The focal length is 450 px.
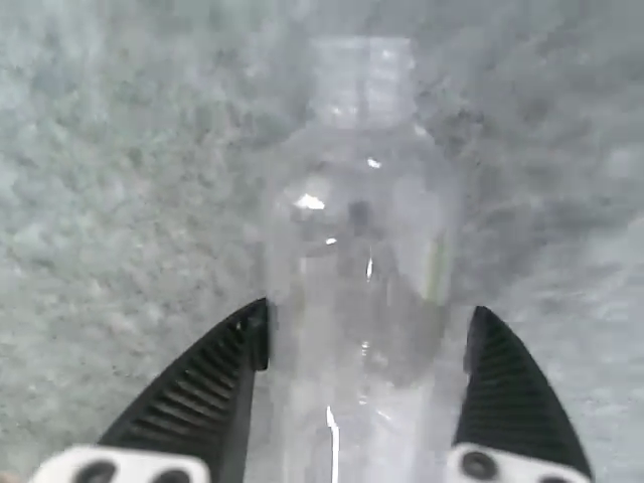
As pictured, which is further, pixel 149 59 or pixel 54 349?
pixel 54 349

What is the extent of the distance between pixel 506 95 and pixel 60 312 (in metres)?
0.138

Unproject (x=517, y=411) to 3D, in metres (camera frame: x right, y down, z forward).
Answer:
(0.036, 0.033, 0.088)

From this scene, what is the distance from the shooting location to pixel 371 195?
0.359ft

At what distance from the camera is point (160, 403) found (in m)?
0.089

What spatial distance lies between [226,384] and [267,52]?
0.074 m

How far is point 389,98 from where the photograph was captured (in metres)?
0.106

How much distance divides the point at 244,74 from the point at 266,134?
14mm

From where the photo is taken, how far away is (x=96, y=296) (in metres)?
0.135

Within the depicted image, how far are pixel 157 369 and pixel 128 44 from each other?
96mm

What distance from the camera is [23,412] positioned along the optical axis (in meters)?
0.159

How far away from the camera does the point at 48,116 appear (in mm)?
112

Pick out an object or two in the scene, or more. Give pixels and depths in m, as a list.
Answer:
- bare bottle [368,201]: 0.110 m

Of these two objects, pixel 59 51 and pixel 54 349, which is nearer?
pixel 59 51

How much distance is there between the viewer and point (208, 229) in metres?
0.123

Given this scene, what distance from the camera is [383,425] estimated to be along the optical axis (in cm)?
14.2

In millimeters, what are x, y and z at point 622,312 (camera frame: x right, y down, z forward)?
(82, 20, 129)
